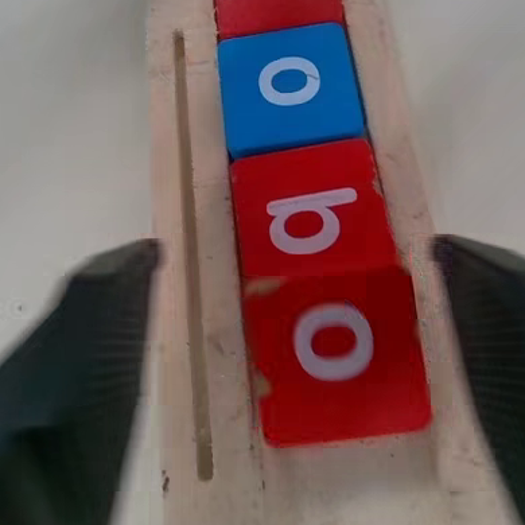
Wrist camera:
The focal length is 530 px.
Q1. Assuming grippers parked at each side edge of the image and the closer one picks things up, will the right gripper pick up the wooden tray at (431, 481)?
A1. yes

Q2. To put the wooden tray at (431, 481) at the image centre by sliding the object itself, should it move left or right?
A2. left

